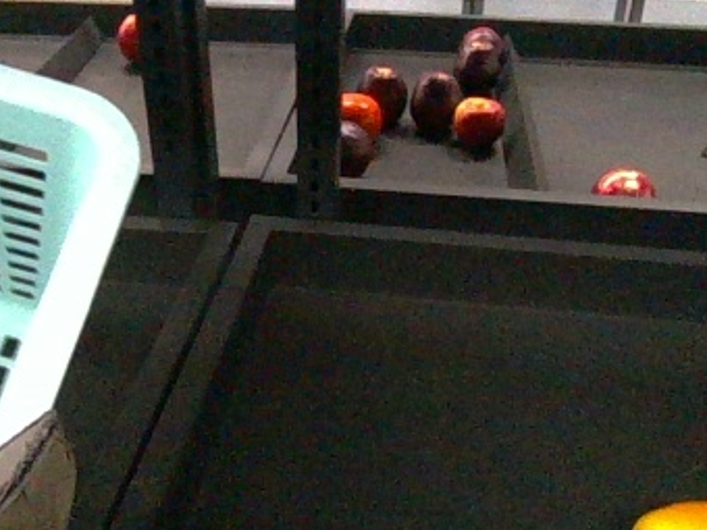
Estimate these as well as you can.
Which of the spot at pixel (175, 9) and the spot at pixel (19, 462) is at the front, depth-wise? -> The spot at pixel (19, 462)
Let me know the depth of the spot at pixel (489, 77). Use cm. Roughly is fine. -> About 111 cm
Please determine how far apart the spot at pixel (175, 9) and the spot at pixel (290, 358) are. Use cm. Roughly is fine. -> About 35 cm
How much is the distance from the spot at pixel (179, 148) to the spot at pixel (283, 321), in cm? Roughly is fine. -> About 21 cm
